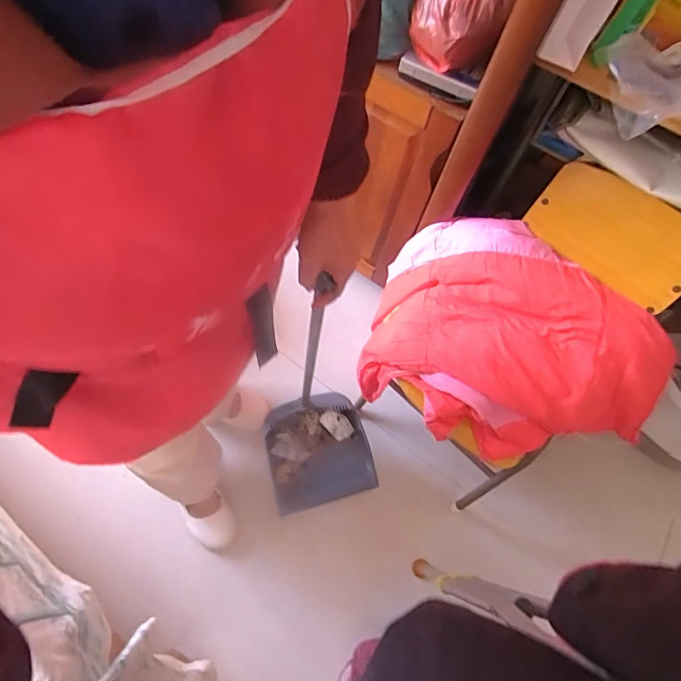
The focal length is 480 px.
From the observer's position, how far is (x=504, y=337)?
94.1 centimetres

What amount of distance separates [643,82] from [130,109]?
0.778 m

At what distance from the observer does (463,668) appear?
1.155 ft

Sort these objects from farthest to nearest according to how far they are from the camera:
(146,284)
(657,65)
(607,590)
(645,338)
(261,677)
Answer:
(261,677) > (645,338) > (657,65) > (607,590) > (146,284)

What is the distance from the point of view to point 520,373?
0.933 meters

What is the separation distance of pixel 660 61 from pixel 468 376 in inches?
23.00

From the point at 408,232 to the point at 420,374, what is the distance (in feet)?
1.161

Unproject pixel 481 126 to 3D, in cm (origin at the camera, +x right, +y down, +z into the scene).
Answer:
(24.5, -37.6, 83.1)

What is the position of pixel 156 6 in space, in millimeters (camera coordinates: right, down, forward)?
(-60, -108, 144)

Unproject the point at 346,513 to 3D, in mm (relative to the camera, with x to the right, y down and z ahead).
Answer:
(11, 432, 1237)

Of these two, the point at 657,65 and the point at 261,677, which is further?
the point at 261,677

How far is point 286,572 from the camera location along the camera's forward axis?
116.6 cm

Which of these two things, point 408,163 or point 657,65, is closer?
point 657,65

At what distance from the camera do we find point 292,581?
1155 mm

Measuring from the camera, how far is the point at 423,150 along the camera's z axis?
0.953 metres

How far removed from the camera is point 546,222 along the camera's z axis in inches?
38.51

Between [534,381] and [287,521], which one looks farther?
[287,521]

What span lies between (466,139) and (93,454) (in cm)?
79.7

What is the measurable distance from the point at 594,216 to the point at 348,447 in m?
0.702

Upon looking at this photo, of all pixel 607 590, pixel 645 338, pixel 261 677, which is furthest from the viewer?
pixel 261 677

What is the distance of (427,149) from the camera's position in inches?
37.23

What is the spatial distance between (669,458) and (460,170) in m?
0.973

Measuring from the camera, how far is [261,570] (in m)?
1.161
